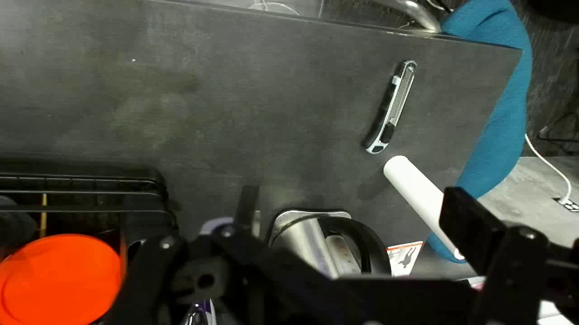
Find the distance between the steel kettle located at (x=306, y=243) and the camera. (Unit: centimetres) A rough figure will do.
58 centimetres.

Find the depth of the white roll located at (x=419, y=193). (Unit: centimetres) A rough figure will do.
56 centimetres.

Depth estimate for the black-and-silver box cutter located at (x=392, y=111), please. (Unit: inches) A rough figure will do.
21 inches.

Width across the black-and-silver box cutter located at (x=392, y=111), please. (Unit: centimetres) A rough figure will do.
4 centimetres.

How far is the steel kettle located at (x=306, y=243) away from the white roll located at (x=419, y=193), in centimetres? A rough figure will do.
21 centimetres.

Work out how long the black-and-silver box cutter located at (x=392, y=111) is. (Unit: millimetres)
162 millimetres.

